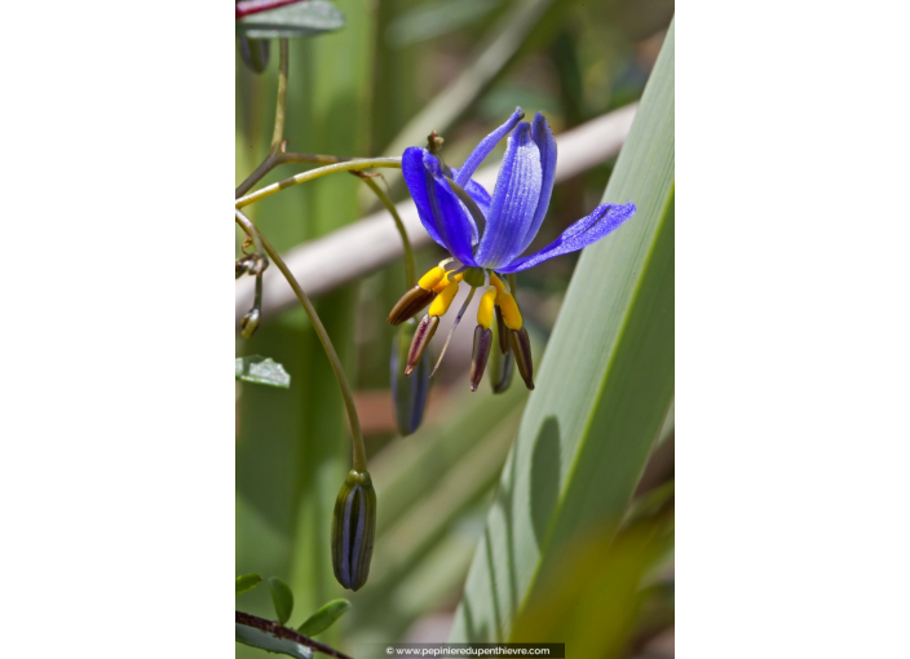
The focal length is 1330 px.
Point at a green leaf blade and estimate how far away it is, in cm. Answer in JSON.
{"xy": [590, 387], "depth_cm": 10.4}
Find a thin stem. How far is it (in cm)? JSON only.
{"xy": [322, 339], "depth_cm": 9.2}
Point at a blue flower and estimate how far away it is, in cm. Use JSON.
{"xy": [490, 234], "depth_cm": 9.0}
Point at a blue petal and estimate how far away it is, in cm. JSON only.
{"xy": [512, 200], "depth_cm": 8.9}
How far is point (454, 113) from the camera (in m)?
0.128
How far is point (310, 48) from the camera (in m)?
0.115
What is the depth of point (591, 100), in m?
0.139
